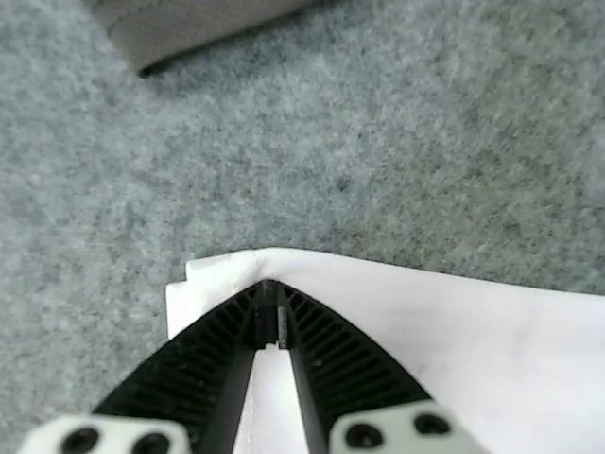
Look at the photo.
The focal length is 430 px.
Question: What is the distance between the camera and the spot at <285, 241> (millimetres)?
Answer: It's roughly 119mm from the lens.

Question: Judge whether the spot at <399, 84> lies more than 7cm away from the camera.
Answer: yep

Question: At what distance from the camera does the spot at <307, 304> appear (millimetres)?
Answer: About 111mm.

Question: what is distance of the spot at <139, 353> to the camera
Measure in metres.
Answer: The spot at <139, 353> sits about 0.126m away.

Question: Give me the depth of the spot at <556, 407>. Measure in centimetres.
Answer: Estimated at 13.1cm.

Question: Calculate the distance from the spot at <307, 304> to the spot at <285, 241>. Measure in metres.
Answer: About 0.019m, straight-line.

